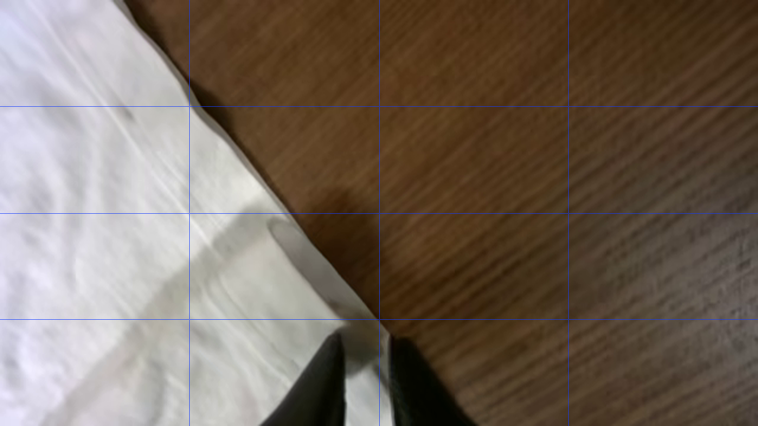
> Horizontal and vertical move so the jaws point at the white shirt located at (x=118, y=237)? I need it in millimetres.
82mm left, 13mm up.
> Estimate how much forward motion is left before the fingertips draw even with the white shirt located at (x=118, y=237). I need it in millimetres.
About 35mm.
